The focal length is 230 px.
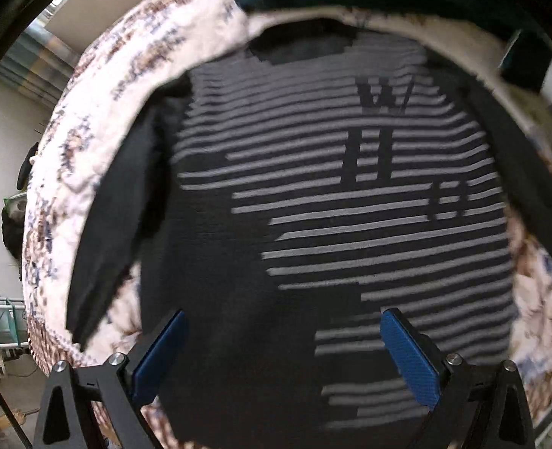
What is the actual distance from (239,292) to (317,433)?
0.187m

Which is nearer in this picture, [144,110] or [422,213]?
[422,213]

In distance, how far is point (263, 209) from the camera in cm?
24.4

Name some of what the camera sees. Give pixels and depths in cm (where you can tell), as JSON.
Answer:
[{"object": "bed", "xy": [73, 143]}, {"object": "striped sweater", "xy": [319, 219], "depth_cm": 22.6}]

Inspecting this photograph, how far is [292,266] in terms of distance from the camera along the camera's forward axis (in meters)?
0.224

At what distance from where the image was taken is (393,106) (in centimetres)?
22.7

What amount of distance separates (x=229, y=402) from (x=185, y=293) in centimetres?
14.1

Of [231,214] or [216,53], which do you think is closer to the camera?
[231,214]

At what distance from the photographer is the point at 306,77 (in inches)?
10.45

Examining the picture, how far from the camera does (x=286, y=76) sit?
275 millimetres

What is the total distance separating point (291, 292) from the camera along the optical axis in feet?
0.718

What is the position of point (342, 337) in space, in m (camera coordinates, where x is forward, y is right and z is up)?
(0.196, 0.063, -0.108)

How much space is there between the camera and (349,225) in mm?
218

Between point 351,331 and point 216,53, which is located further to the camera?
point 216,53

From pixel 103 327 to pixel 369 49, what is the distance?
0.600 m

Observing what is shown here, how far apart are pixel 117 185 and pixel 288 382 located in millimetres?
365

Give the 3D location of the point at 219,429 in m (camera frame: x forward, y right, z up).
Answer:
(0.202, -0.079, -0.259)

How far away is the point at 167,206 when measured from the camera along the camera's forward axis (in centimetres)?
27.2
